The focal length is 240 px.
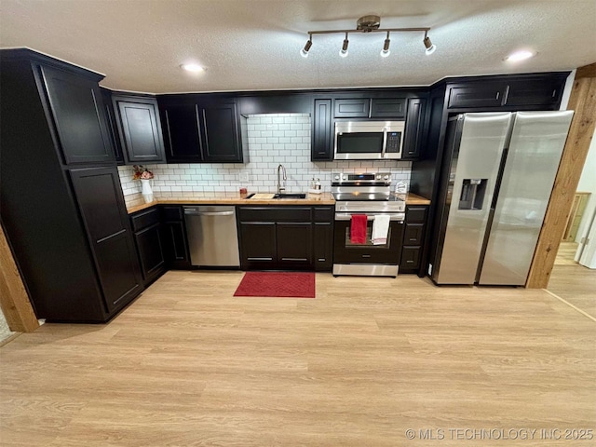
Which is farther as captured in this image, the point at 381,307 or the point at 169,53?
the point at 381,307

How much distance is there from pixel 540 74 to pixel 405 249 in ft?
6.93

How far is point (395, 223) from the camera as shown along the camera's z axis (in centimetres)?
282

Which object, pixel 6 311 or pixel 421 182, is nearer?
pixel 6 311

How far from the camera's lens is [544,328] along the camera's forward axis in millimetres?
2123

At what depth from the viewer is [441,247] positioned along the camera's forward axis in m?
2.69

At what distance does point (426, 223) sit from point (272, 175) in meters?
2.06

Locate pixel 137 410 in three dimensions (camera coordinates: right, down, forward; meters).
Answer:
(-0.99, 1.15, 1.47)

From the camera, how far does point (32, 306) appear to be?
2121 millimetres

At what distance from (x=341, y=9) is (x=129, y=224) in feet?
8.44

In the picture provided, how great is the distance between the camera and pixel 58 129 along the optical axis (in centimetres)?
173

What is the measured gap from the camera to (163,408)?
147 centimetres

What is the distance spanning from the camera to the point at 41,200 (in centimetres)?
183

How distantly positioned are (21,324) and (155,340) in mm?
1209

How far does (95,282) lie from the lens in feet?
6.78

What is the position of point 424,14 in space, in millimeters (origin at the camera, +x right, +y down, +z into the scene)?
(675, -1118, 1276)

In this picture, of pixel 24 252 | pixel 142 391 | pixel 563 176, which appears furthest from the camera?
pixel 563 176

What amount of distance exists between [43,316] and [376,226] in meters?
3.40

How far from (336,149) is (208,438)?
9.15 feet

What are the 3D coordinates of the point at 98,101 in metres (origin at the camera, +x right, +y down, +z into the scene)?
(-1.74, -1.06, 2.08)

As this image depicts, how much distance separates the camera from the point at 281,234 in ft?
9.77

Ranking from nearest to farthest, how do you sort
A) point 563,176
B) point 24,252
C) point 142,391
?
1. point 142,391
2. point 24,252
3. point 563,176

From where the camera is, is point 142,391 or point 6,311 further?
point 6,311
